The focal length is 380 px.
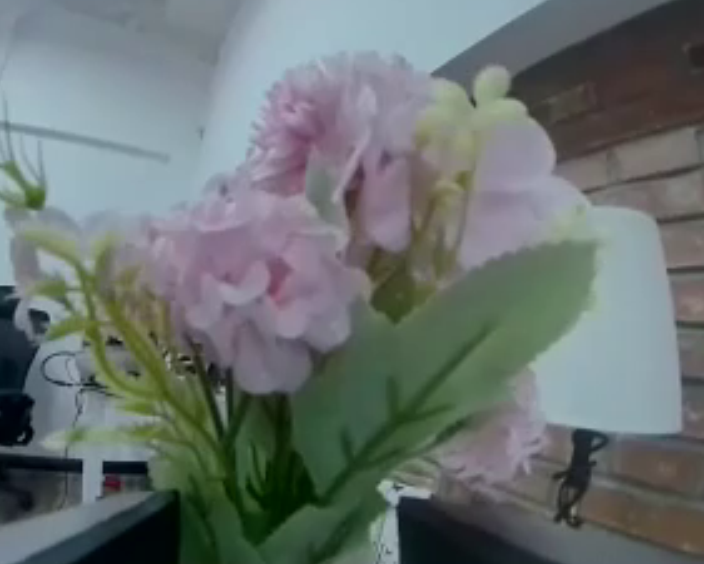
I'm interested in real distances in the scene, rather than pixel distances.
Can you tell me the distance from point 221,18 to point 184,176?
1.14 meters

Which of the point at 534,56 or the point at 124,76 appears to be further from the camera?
the point at 124,76

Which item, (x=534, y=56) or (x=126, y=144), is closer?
(x=534, y=56)

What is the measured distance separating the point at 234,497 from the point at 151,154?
2593 mm

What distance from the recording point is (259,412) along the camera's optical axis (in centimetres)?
8.0

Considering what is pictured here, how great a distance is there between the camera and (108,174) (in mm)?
2019

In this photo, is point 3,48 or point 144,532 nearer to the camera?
point 144,532

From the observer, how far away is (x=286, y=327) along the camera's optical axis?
0.07 meters

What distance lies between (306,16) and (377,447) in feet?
4.31

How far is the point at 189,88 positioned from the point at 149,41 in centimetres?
47.2

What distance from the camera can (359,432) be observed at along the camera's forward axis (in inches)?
3.17

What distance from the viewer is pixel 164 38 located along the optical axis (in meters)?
2.27

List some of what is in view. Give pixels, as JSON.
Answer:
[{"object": "flowers", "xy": [309, 244]}]

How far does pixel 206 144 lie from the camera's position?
2182mm

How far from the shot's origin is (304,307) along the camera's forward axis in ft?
0.24

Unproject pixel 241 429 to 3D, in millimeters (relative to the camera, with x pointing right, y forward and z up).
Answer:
(-25, 80, -34)

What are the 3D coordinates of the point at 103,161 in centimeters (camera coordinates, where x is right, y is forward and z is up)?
(-150.4, 200.5, 78.5)

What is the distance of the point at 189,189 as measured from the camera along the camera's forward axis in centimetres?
230.1
